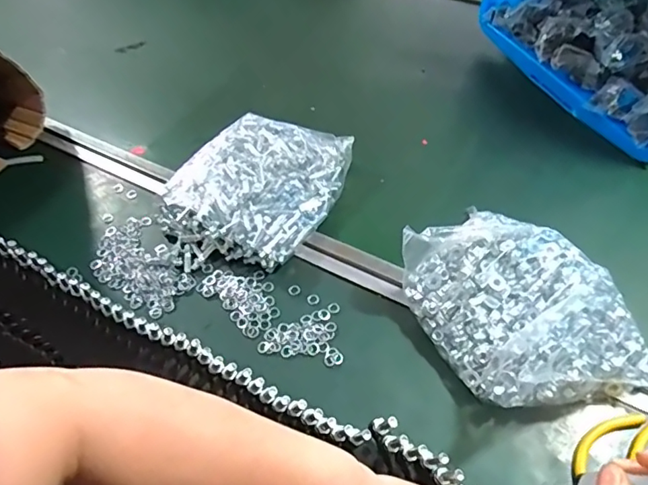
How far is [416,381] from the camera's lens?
0.502 m

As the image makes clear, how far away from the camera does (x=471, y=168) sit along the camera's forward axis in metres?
0.670

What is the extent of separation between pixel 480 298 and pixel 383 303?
0.104 meters

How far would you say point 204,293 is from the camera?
0.582m

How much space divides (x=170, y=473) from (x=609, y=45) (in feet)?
2.449

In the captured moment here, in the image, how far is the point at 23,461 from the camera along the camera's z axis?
0.879ft

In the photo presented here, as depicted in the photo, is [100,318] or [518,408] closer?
[518,408]

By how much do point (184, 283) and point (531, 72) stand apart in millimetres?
606

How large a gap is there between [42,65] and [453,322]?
774 mm

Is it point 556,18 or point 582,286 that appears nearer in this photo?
point 582,286

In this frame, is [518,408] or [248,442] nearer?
[248,442]

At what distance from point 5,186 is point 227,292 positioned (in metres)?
0.375

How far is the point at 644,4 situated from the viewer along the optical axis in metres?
0.685

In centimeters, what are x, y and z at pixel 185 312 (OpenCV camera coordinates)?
(-14.9, 7.6, 57.1)

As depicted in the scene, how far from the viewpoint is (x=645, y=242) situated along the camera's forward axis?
0.576 m

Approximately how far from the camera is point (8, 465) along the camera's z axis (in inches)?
10.42

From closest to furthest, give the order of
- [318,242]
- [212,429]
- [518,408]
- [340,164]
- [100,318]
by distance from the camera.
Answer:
[212,429] < [518,408] < [100,318] < [318,242] < [340,164]

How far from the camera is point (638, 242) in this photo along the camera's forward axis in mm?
575

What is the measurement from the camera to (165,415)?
315 mm

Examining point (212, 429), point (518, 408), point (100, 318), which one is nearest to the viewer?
point (212, 429)

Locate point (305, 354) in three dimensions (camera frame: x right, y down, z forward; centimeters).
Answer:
(-1.8, 11.3, 52.7)

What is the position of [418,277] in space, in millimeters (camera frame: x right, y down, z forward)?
(96, 35, 524)

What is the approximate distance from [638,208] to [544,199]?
106mm
